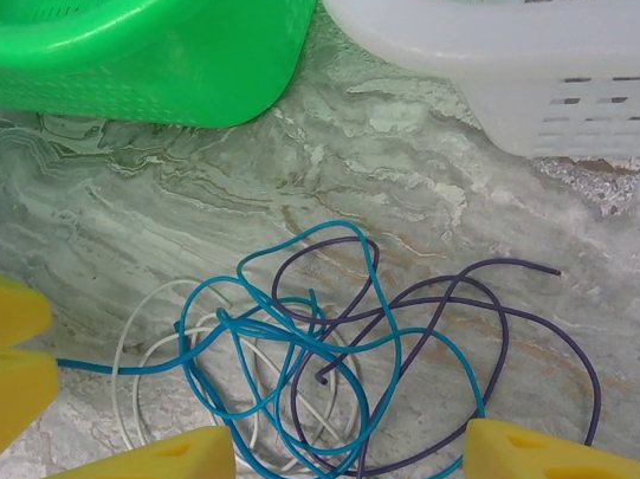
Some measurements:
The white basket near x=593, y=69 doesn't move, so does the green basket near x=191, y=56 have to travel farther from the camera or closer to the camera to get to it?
Closer
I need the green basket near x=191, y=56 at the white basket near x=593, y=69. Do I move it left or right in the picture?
Right
